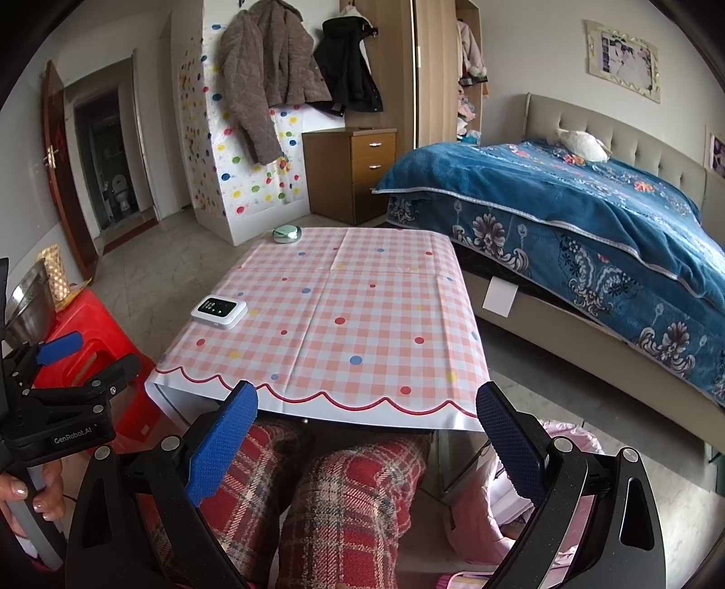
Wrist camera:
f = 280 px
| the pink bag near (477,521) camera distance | 30.6 centimetres |
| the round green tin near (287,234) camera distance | 59.2 centimetres |
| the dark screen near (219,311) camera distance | 39.1 centimetres |
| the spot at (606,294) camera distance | 46.9 centimetres |
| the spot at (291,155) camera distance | 155.1 centimetres |
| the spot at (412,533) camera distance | 47.0 centimetres |
